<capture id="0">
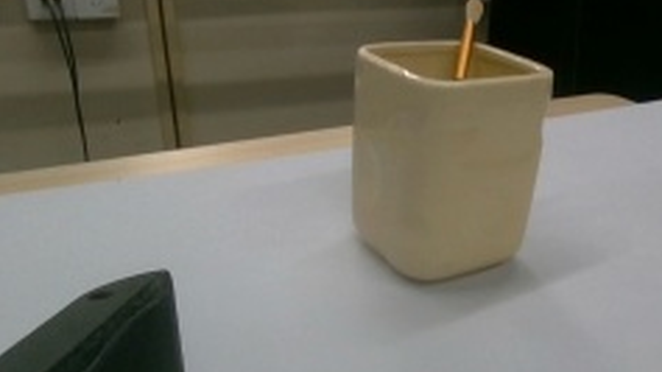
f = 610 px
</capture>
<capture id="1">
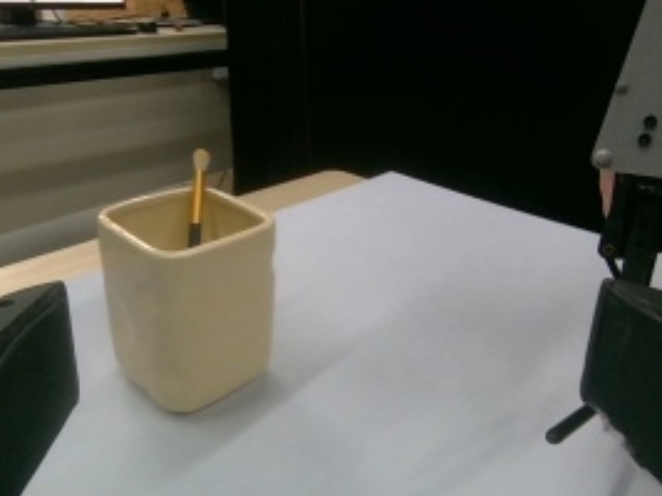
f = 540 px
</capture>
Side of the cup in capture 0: right.
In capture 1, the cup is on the left.
